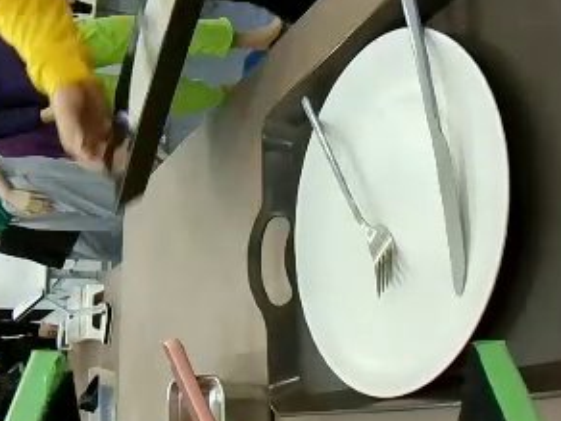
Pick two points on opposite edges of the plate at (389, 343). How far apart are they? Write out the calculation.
Actual size ≈ 23.0 cm
Edges: (389, 397), (413, 62)
Size in pixels = √((413 − 389)² + (397 − 62)²) = 336 px
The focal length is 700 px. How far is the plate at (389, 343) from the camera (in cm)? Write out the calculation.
Distance = focal length × actual size / size in pixels = 700 × 23.0 / 336 = 47.9 cm
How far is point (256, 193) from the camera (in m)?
0.757
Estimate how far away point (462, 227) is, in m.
0.415
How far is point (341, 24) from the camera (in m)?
0.627
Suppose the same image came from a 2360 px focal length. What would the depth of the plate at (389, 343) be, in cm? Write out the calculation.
Distance = focal length × actual size / size in pixels = 2360 × 23.0 / 336 = 161.5 cm
